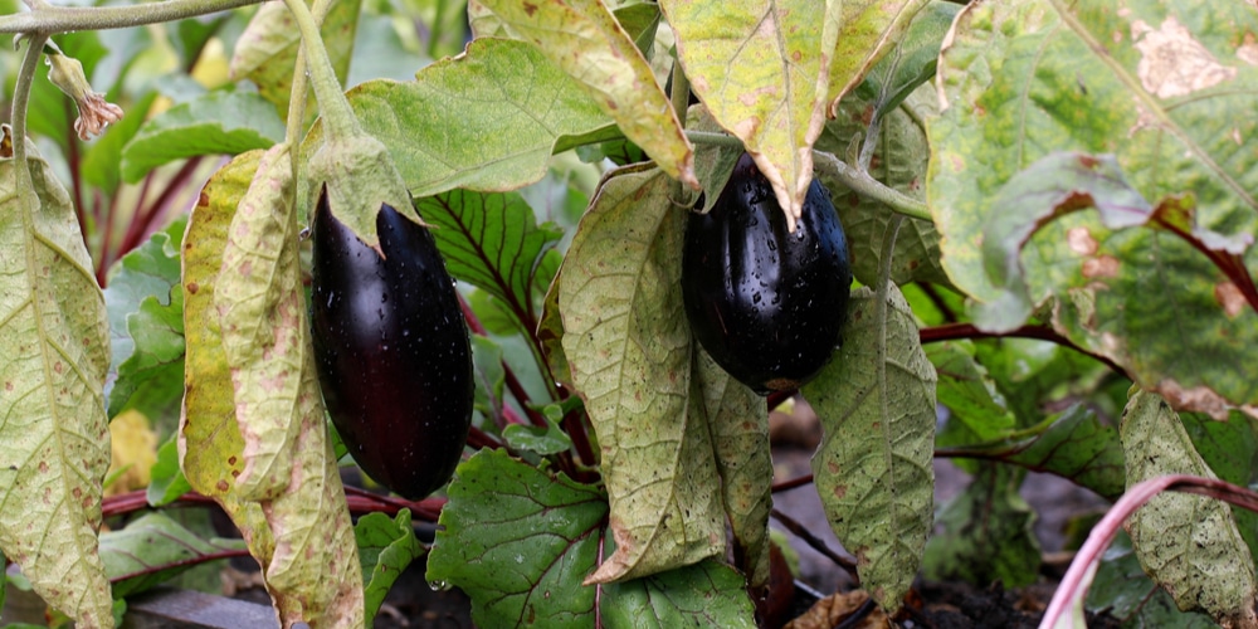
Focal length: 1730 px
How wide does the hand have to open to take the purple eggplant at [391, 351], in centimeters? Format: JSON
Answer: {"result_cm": 6.8}
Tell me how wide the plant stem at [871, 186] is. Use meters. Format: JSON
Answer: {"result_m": 0.009}
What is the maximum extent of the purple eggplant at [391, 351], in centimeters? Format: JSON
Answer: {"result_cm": 14.2}
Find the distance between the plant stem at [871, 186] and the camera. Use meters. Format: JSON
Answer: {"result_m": 0.797}
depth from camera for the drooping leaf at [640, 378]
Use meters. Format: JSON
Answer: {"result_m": 0.837}
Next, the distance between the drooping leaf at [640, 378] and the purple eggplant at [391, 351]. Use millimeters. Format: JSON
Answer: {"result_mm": 133}
